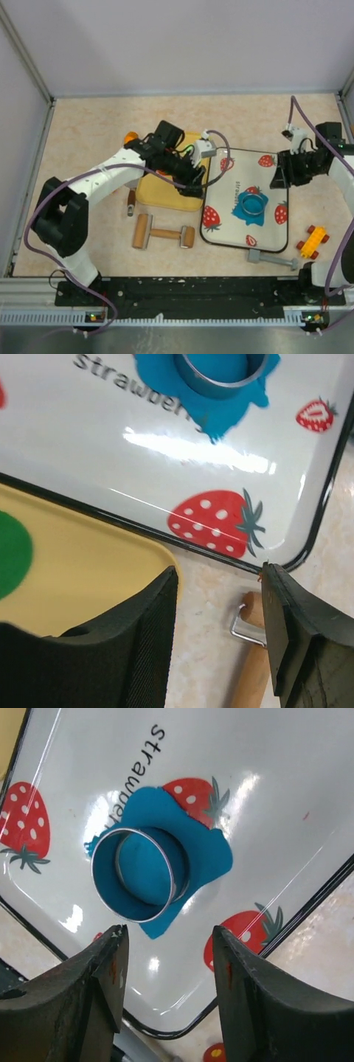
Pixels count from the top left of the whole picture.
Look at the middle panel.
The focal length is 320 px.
**Question:** Where does the wooden rolling pin at (249,664) sit, left or right, with respect to the gripper? Tell me briefly.
**Answer:** Compared with the jaws, the wooden rolling pin at (249,664) is off to the right.

**Question:** What distance is the wooden rolling pin at (249,664) from the camera at in mm? Tell me briefly.
**Answer:** The wooden rolling pin at (249,664) is at a depth of 268 millimeters.

